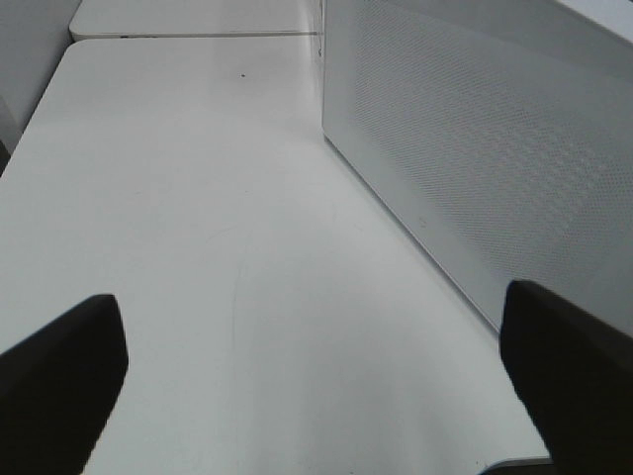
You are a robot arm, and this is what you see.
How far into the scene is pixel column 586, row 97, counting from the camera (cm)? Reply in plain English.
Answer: By my estimate, pixel column 586, row 97 is 25.5 centimeters from the camera.
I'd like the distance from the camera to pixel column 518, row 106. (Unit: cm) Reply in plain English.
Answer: Pixel column 518, row 106 appears at a camera distance of 29.7 centimeters.
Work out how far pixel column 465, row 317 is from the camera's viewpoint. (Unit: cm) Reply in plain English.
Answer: Pixel column 465, row 317 lies at roughly 41.8 centimeters from the camera.
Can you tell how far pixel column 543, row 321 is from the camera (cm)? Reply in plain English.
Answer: The estimated depth of pixel column 543, row 321 from the camera is 10.3 centimeters.
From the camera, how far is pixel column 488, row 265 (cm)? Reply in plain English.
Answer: Looking through the camera, pixel column 488, row 265 is about 38.4 centimeters away.
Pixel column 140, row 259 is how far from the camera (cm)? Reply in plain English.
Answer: The camera sees pixel column 140, row 259 at a depth of 45.5 centimeters.
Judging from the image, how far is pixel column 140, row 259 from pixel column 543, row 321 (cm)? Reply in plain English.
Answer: Pixel column 140, row 259 and pixel column 543, row 321 are 40.9 centimeters apart.
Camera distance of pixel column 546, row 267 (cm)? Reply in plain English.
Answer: Looking through the camera, pixel column 546, row 267 is about 32.5 centimeters away.
